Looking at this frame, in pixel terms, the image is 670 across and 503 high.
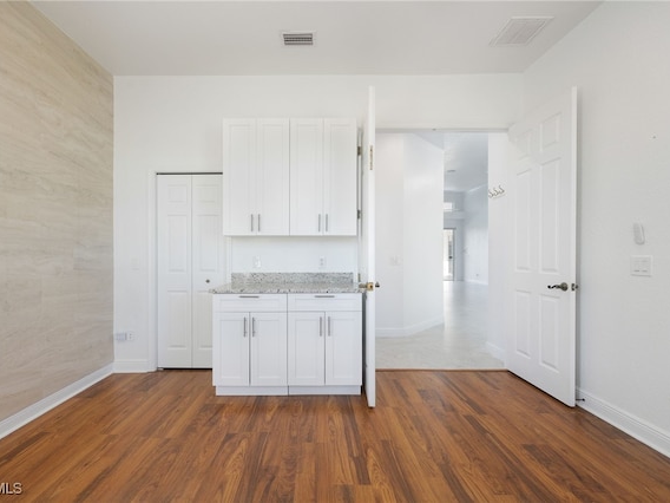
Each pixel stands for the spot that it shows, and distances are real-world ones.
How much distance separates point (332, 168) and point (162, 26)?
179 cm

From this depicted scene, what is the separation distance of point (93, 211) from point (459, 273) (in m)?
13.2

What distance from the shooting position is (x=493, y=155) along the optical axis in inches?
153

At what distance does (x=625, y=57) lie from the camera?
7.61 ft

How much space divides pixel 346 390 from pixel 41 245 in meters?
2.72

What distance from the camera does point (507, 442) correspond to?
6.95ft

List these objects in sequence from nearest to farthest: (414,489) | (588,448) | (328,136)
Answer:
1. (414,489)
2. (588,448)
3. (328,136)

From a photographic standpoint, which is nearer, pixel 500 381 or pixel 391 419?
pixel 391 419

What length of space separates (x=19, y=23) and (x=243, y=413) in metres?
3.29

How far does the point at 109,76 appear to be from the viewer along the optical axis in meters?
3.14

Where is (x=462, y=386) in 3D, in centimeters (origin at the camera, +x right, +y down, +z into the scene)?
(118, 125, 300)

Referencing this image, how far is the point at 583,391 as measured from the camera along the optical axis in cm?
265

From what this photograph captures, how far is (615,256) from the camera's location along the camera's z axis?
2402 millimetres

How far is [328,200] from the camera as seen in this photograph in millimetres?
3005

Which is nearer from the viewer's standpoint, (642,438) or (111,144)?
(642,438)

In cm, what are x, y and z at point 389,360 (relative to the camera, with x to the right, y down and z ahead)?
(62, 125, 366)

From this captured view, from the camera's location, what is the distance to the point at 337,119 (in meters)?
2.98

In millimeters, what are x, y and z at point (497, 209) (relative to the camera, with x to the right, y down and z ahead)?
(1876, -486, 3781)

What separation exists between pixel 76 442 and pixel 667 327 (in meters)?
3.84

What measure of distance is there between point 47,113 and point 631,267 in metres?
4.47

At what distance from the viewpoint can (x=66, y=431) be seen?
2097mm

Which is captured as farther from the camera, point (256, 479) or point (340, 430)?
point (340, 430)

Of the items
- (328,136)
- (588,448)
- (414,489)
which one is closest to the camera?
(414,489)
